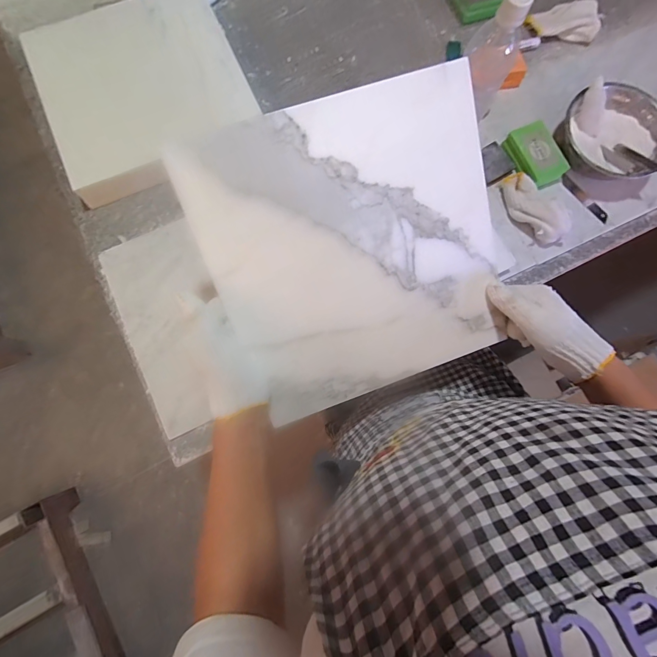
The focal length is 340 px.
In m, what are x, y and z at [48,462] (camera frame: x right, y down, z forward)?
(-0.947, 0.455, 1.152)

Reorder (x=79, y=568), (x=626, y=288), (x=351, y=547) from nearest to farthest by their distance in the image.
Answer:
(x=351, y=547) → (x=79, y=568) → (x=626, y=288)

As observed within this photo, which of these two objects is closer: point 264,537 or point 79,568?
point 264,537

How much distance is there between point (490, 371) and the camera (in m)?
0.531

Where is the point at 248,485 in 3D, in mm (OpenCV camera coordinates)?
(-72, 142, 308)

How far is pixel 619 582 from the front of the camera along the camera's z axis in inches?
5.78

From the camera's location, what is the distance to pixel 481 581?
6.19 inches

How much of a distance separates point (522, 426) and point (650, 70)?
0.763m

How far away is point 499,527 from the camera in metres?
0.173

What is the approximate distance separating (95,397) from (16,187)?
981mm

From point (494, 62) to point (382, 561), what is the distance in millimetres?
555

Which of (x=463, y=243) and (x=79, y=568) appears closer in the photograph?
(x=463, y=243)

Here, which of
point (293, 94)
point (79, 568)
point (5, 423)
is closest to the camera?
point (293, 94)

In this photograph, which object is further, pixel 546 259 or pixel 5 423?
pixel 5 423

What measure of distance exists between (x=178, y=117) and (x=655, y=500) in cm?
66.6

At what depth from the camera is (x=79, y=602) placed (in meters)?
0.981

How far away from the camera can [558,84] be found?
1.916 feet

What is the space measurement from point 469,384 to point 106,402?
1291mm

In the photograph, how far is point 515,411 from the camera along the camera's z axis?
25.0 centimetres

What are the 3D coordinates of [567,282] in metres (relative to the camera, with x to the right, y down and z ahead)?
(1.026, -0.196, 1.461)

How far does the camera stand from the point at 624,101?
0.535 meters

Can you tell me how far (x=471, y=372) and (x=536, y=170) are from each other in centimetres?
32.7

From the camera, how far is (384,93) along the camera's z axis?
321mm
